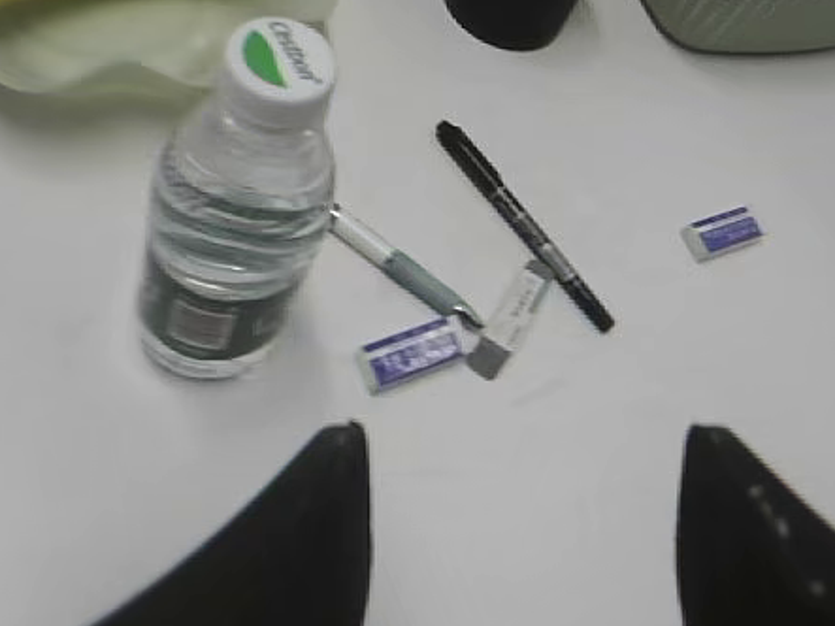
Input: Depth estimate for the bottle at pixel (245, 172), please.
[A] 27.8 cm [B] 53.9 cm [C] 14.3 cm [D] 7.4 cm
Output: A
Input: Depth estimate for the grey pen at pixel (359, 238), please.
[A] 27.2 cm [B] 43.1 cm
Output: B
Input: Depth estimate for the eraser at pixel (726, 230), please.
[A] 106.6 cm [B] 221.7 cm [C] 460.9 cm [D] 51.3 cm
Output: D
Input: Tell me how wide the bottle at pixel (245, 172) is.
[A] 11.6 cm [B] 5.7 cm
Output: B
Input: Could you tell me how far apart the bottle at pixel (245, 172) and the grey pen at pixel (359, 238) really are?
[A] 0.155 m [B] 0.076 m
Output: A
